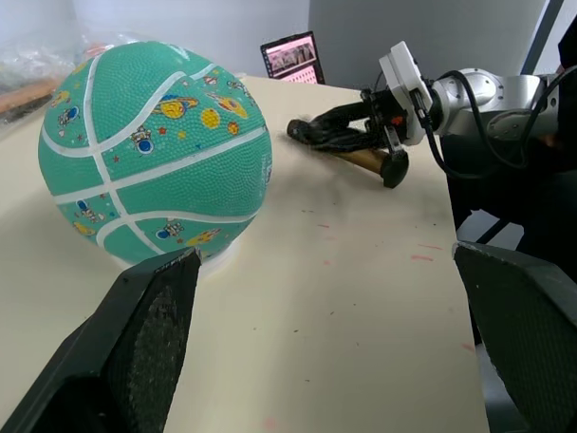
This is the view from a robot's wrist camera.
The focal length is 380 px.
- The teal rubber ball @ (155, 153): less than 140 millimetres from camera? (yes/no)
- No
- how about the spot at pixel (307, 330), is it farther than 600 millimetres from the camera
(yes/no)
- No
- What distance is the spot at pixel (280, 426) from the camera at (mm)?
- Roughly 216 millimetres.
- Seen from the camera, which is farther off, the spot at pixel (393, 58) or the spot at pixel (155, 207)?
- The spot at pixel (393, 58), by depth.
